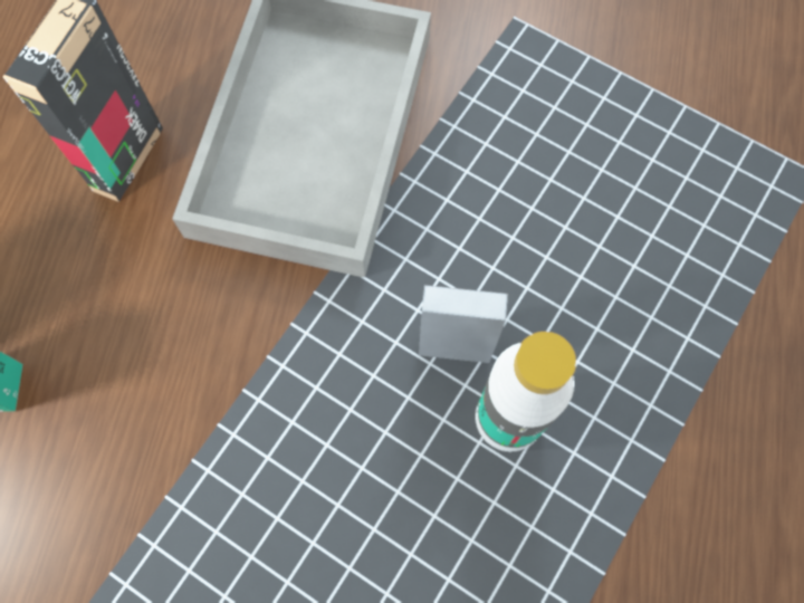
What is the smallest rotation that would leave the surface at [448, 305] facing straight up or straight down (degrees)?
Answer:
0°.
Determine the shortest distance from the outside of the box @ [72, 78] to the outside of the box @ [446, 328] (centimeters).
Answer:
24.6 centimetres.
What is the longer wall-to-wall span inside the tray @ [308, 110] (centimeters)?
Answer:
19.6 centimetres.
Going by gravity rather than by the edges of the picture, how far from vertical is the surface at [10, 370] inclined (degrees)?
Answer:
0°.
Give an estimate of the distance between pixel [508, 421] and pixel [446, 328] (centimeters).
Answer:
7.2 centimetres.
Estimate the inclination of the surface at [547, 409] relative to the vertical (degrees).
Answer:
19°.
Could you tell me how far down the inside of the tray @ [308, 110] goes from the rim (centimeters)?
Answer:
2.4 centimetres.
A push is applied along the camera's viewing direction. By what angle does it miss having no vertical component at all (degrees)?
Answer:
71°.
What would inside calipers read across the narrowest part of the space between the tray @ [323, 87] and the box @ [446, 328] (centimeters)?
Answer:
5.8 centimetres.
